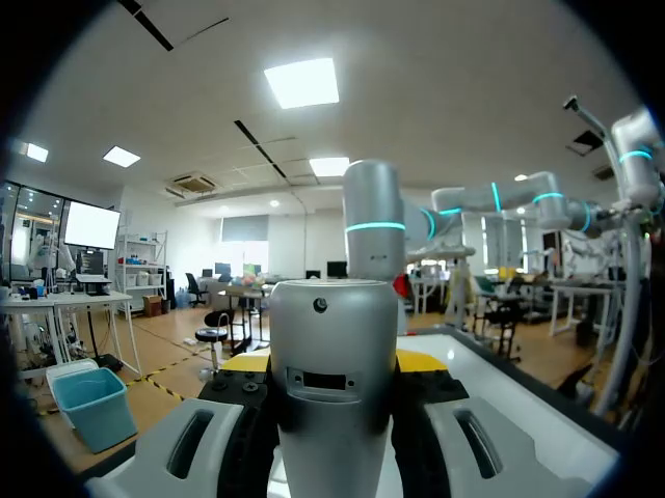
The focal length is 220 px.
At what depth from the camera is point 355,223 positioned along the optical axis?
12.94 inches

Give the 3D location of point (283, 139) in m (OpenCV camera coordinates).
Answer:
(-0.701, -1.507, 2.483)

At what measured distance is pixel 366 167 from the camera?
1.062 feet

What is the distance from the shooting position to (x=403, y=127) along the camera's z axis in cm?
219.2

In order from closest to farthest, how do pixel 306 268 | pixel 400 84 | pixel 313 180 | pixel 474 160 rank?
1. pixel 400 84
2. pixel 474 160
3. pixel 313 180
4. pixel 306 268

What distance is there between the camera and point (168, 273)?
12.935ft

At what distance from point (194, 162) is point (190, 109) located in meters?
1.323

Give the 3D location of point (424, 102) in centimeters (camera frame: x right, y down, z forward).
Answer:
(88.0, -157.4, 170.4)

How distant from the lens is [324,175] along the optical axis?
363.6cm

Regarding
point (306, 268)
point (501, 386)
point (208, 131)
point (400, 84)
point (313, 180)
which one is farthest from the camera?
point (306, 268)

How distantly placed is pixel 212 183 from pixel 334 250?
117.38 inches

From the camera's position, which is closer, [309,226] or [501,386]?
[501,386]

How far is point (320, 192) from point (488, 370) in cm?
423.0

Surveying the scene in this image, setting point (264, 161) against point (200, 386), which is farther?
point (264, 161)

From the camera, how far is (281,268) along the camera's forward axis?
196.11 inches

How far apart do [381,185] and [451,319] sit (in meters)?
2.302

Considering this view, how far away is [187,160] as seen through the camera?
8.379 ft

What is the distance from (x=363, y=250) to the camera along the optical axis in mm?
321

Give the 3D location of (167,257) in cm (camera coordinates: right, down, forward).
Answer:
(-392.8, 2.6, 398.7)

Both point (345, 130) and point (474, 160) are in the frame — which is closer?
point (345, 130)

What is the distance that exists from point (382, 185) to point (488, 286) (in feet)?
8.033

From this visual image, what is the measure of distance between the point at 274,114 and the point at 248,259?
12.445 ft

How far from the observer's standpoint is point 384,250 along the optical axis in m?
0.319
